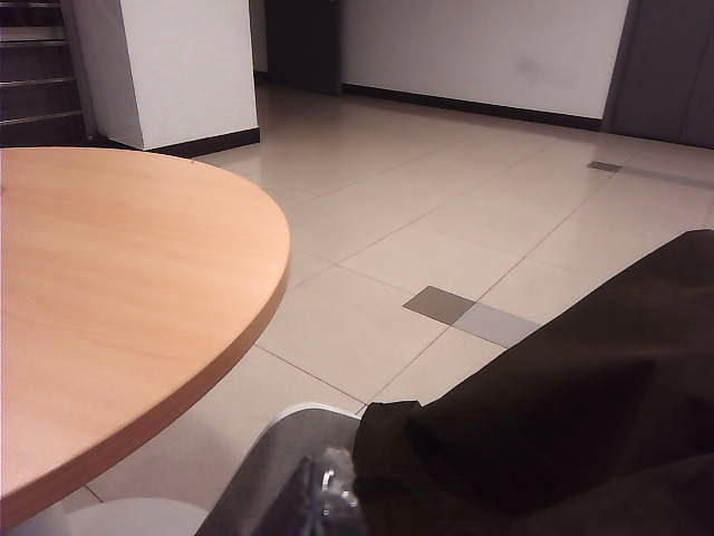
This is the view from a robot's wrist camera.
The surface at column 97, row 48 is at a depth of 3.2 m.
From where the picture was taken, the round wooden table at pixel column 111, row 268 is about 0.5 m away.
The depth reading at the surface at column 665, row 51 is 4.1 m.
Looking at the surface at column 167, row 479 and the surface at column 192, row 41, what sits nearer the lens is the surface at column 167, row 479.
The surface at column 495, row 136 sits 4.4 m from the camera.
